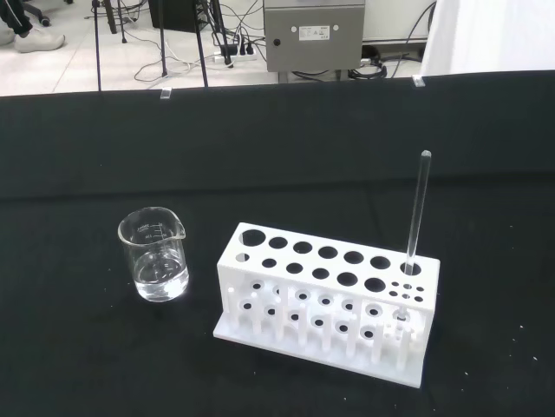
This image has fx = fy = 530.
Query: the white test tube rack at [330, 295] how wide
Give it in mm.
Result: 132 millimetres
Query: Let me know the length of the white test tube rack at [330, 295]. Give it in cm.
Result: 22.7 centimetres
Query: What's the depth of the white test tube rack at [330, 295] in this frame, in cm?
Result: 54.5 centimetres
